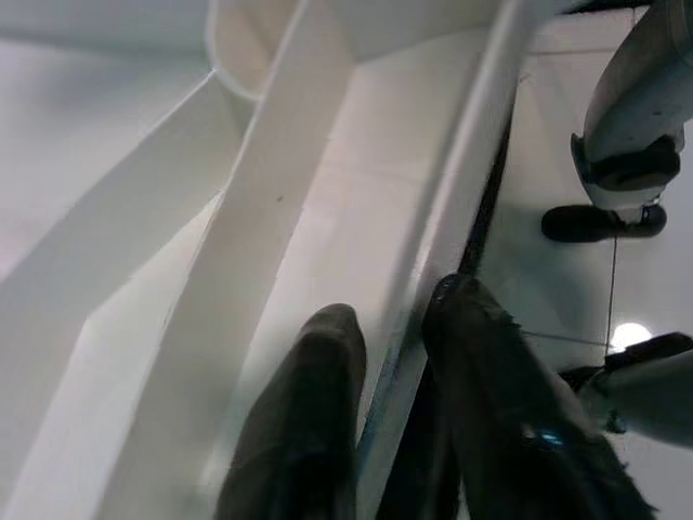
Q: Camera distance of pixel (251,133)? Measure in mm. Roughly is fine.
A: around 117 millimeters
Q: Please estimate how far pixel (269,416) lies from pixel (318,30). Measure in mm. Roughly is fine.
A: around 113 millimeters
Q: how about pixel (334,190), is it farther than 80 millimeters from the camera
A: yes
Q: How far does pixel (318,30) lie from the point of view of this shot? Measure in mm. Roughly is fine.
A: around 131 millimeters
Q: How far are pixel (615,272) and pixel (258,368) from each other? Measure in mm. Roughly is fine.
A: around 740 millimeters
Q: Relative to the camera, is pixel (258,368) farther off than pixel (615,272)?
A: no
